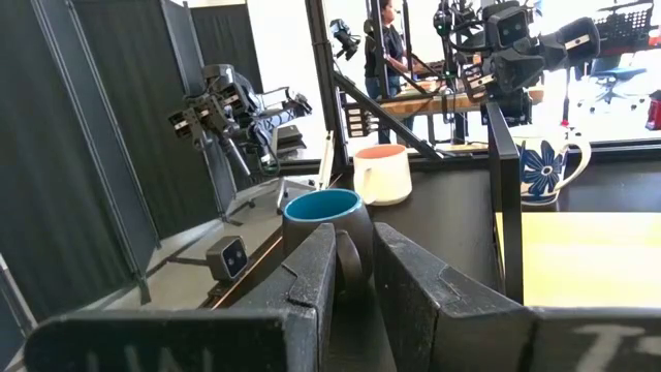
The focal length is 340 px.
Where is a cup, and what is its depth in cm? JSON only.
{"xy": [382, 172], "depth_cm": 51.6}
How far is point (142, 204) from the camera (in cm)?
220.2
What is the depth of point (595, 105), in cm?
287.9
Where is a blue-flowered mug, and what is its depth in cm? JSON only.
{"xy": [542, 144], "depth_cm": 44.8}
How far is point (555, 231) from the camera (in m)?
0.344
